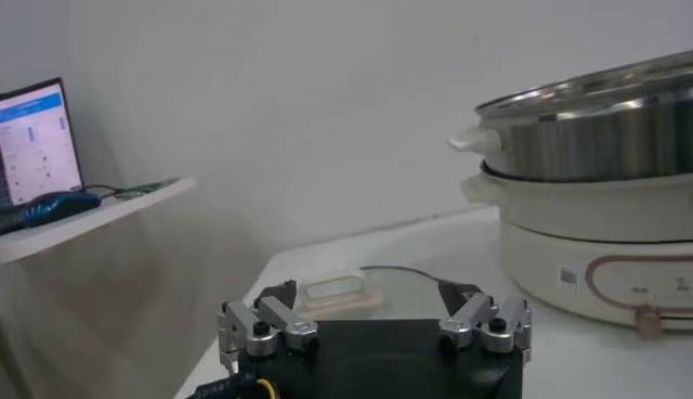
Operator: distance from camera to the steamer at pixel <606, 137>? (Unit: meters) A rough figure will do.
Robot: 0.28 meters
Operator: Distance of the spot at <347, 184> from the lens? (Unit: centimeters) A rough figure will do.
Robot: 75 centimeters
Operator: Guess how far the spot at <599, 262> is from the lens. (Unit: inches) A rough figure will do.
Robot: 12 inches
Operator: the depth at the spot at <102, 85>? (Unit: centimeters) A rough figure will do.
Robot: 75 centimeters
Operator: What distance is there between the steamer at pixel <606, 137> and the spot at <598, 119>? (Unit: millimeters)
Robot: 15 millimeters
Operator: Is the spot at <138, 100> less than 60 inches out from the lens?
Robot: Yep
